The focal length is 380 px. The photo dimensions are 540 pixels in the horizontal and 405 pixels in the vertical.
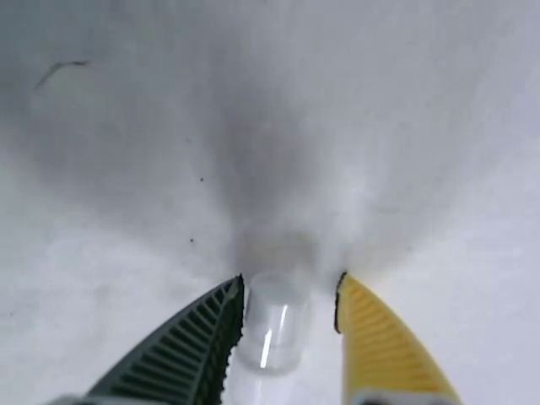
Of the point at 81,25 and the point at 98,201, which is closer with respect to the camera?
the point at 81,25

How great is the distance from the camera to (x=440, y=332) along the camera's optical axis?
0.130 m

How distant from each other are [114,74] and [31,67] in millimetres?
21

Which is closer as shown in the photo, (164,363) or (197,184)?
(164,363)

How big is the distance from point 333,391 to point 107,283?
94mm

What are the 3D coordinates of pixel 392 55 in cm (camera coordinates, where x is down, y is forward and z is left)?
(-3.5, 9.1, -2.9)

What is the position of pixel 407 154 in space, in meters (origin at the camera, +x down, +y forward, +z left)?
(-0.013, 0.102, -0.036)

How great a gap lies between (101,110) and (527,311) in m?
0.144

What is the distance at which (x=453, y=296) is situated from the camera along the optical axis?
12.3cm

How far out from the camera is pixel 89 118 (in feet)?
0.337

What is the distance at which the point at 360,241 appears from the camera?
0.115 metres

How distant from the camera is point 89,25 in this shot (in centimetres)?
9.2

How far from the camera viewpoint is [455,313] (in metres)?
0.126

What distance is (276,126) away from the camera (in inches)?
3.94

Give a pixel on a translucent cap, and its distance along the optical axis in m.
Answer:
[272,330], 0.133 m

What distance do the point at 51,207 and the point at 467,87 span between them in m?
0.121

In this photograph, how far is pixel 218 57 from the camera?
9.4 centimetres

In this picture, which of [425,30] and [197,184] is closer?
[425,30]
